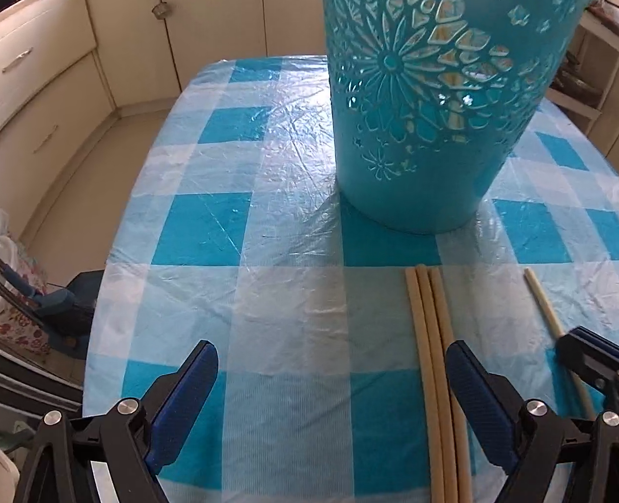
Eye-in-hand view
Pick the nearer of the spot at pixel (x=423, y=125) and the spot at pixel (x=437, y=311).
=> spot at pixel (x=423, y=125)
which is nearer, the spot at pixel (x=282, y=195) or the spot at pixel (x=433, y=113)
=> spot at pixel (x=433, y=113)
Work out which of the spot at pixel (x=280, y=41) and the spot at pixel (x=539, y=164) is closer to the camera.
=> spot at pixel (x=539, y=164)
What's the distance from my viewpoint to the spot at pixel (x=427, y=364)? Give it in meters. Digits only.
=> 0.123
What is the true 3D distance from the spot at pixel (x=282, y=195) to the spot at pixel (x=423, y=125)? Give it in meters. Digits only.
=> 0.103
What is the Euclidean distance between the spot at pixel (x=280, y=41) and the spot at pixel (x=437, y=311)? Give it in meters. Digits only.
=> 1.011
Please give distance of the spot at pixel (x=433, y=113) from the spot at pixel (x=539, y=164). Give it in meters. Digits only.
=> 0.198
